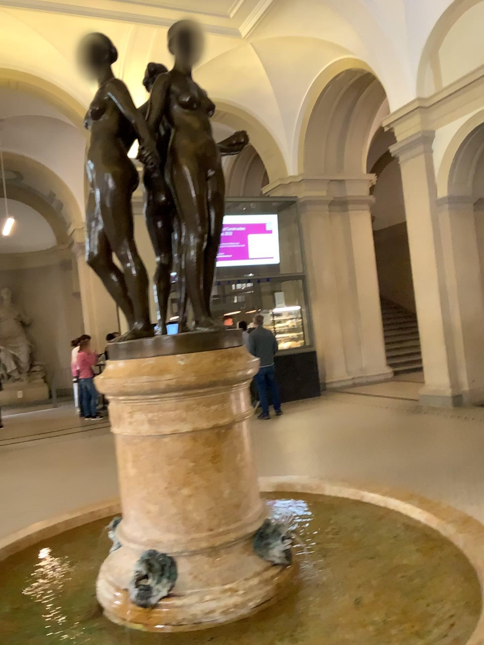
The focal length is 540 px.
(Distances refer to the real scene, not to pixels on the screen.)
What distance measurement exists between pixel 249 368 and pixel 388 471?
1382 mm

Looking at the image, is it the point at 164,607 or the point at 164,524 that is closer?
the point at 164,607

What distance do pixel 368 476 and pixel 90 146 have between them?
1.85 metres

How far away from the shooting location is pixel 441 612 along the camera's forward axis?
152cm

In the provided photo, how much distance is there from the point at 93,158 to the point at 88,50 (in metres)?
0.35

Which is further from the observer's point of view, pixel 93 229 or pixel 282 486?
pixel 282 486

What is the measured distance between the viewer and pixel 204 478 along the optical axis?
1577 mm

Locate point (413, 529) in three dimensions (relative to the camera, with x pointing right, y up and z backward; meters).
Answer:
(0.63, -0.77, -1.98)

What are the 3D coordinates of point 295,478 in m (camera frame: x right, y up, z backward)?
(0.25, -0.77, -2.61)

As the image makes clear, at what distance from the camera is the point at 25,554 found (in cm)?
223

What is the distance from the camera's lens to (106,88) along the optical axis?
168 centimetres

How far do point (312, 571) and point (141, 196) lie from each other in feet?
4.49

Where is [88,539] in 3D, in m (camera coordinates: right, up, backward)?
(-0.70, -0.98, -2.42)

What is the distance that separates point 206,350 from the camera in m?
1.60

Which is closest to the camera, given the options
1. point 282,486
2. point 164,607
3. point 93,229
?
point 164,607

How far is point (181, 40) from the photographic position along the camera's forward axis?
5.54ft

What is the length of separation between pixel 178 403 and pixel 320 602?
77cm

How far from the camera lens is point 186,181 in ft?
5.36

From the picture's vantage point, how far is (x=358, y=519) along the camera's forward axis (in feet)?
7.13

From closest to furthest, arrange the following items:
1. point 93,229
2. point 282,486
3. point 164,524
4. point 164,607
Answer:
point 164,607 → point 164,524 → point 93,229 → point 282,486

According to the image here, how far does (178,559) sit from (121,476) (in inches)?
11.8

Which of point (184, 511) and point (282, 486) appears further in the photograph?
point (282, 486)

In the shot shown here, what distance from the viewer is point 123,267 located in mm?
1680
